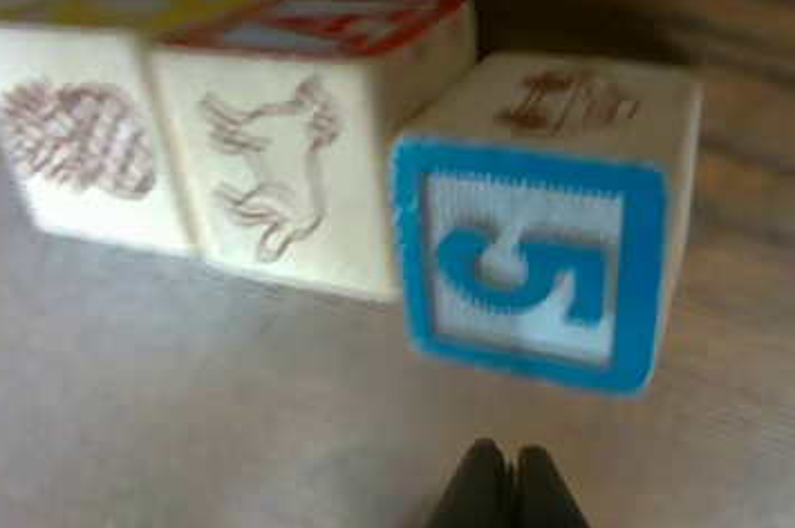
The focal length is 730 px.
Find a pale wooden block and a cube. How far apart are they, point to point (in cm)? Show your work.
Pale wooden block: at (54, 48), depth ≈ 8.7 cm
Cube: at (543, 162), depth ≈ 7.2 cm
Difference across the image ≈ 6.0 cm
Depth difference = 8.7 − 7.2 = 1.5 cm
Distance = √(difference across the image² + depth difference²) = √(6.0² + 1.5²) = 6.2 cm
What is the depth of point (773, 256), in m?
0.102
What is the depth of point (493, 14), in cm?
9.9
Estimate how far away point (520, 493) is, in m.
0.077
